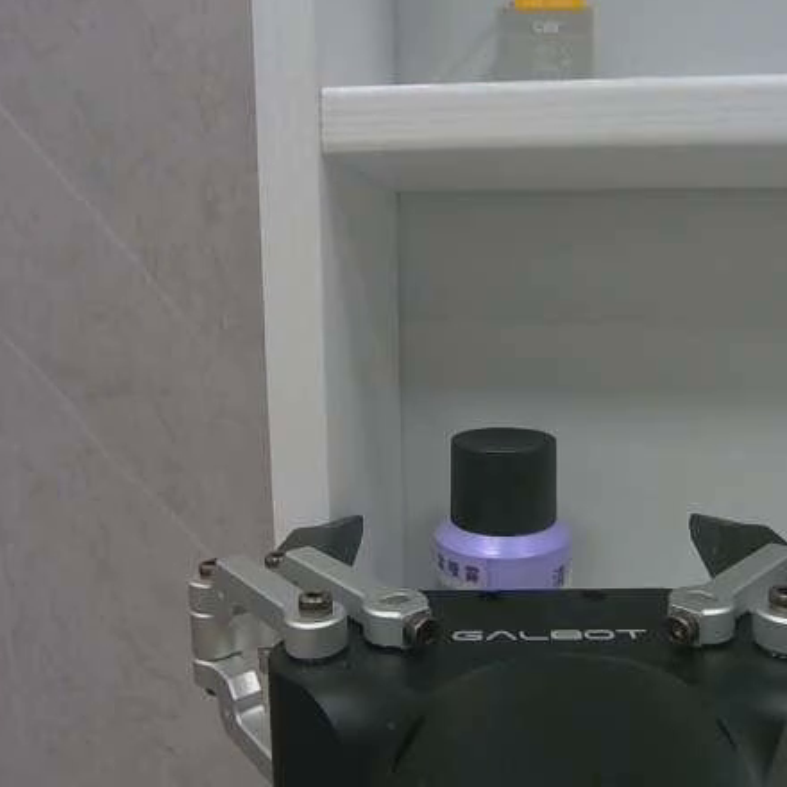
breadth of the black cap: 1.3 inches
Euclidean the small grey box at [544, 45]–the black cap at [505, 469]: 5.5 inches
sensor-to-small grey box distance: 9.1 inches
